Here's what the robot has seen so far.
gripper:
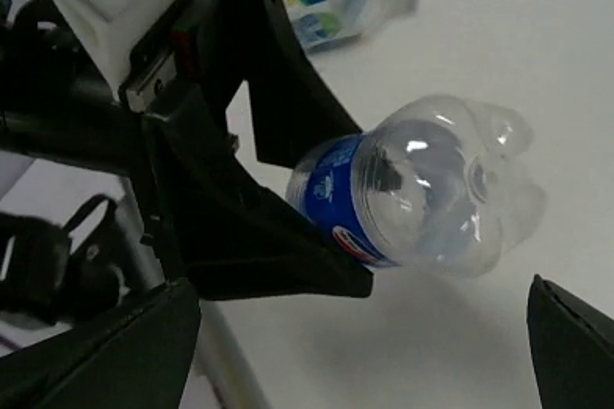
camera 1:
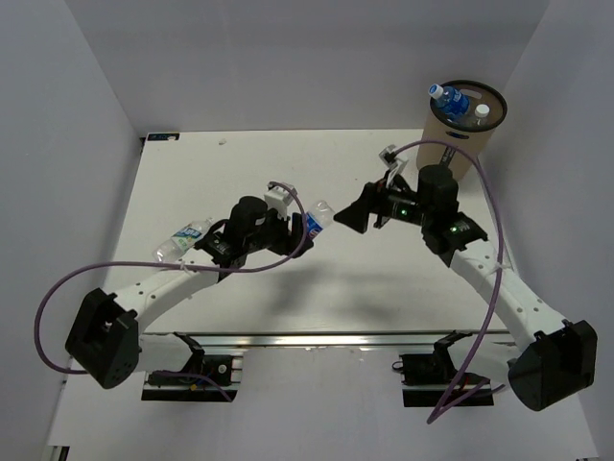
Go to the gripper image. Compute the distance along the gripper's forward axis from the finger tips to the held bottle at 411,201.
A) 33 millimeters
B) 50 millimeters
B
